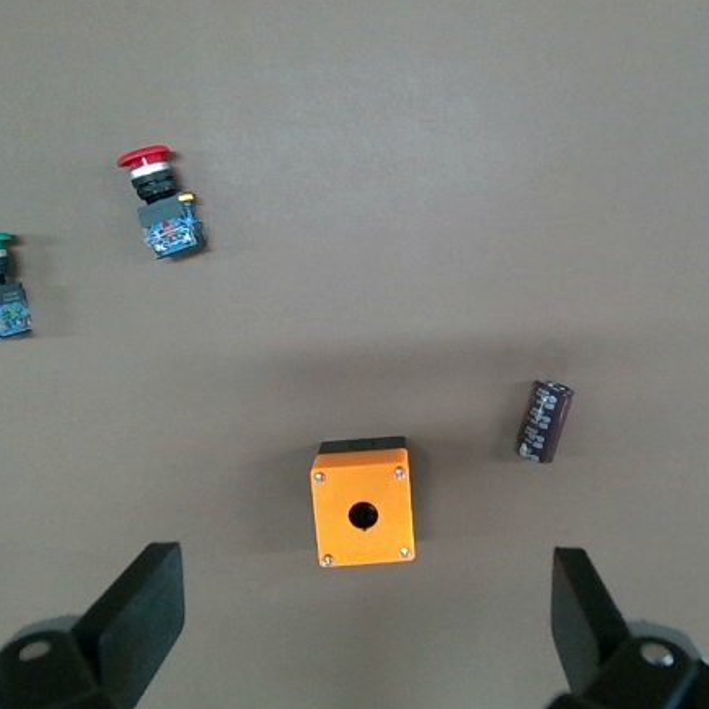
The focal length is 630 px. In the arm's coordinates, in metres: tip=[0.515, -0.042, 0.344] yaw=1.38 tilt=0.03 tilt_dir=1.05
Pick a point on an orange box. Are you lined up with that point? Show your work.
Orange box: at (362, 476)
Spot straight below the gripper: (386, 353)
Gap right in the image ~ -0.019 m
Gap up in the image ~ -0.083 m
Image right, in the arm's axes = (cos(yaw), sin(yaw)) = (cos(1.38), sin(1.38)) = (0.190, 0.982)
Image up, in the arm's axes = (-sin(yaw), cos(yaw)) = (-0.982, 0.190)
Move = gap right * image right + gap up * image up = -0.019 * (0.190, 0.982) + (-0.083) * (-0.982, 0.190) = (0.078, -0.034) m
New position = tip + move = (0.515, -0.042) + (0.078, -0.034) = (0.593, -0.076) m
Distance to move = sqrt(0.078**2 + (-0.034)**2) = 0.085 m
Lined up (within 0.02 m)? 0.085 >= 0.02, so no
